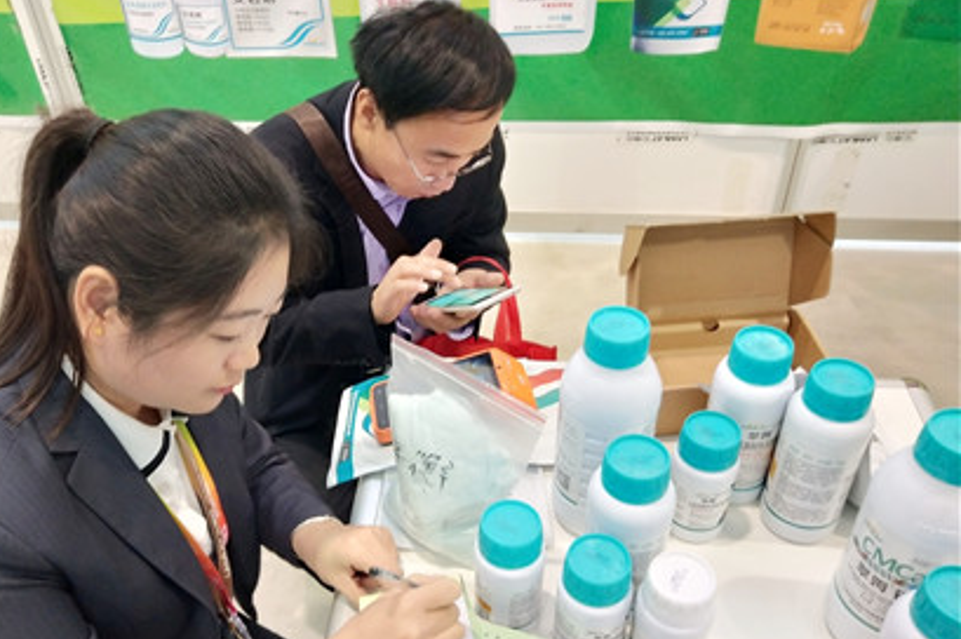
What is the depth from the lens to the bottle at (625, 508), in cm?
87.6
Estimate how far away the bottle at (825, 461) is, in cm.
92.3
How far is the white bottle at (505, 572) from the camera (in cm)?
87.8
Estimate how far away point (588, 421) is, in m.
0.882
